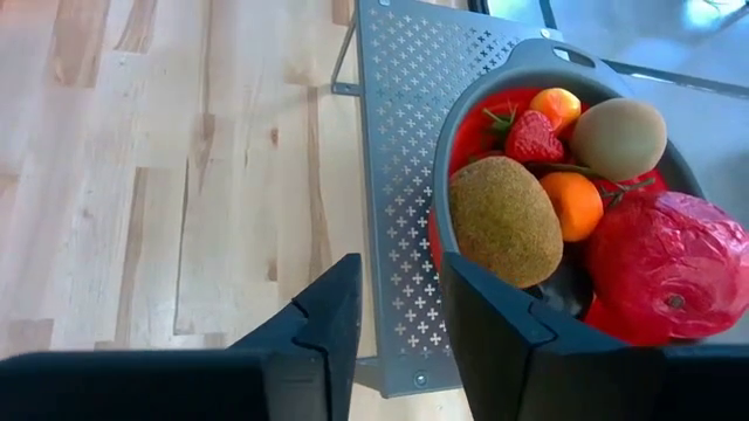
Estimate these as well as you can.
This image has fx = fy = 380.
1. After a 180-degree roll of the camera about its lens axis, is the big shiny dark-red fruit at pixel column 667, row 263 pictured to the left or right of the fuzzy brown kiwi?
Left
2. Which side of the image is free of the round red colander bowl at pixel column 514, row 70, left or right?
Left
3. From the viewpoint of someone facing the lens, which side is the fuzzy brown kiwi on when compared to the big shiny dark-red fruit at pixel column 667, row 263, right or left?
Right
